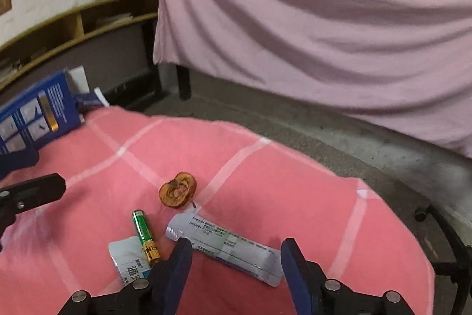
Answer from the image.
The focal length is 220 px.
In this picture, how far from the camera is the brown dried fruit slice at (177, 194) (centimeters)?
Seen from the camera, the brown dried fruit slice at (177, 194) lies at a depth of 15.2 centimeters.
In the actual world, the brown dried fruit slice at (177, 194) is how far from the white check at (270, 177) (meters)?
A straight line from the brown dried fruit slice at (177, 194) to the white check at (270, 177) would be 0.072 meters long.
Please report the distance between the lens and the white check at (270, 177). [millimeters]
The range from the camera to the white check at (270, 177) is 167 millimeters.
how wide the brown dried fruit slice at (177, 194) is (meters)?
Edge to edge, the brown dried fruit slice at (177, 194) spans 0.030 meters.
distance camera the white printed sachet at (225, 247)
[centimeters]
The z-distance from the camera to the white printed sachet at (225, 247) is 12.9 centimeters.
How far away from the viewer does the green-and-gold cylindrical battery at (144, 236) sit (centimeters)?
The estimated depth of the green-and-gold cylindrical battery at (144, 236) from the camera is 13.3 centimeters.
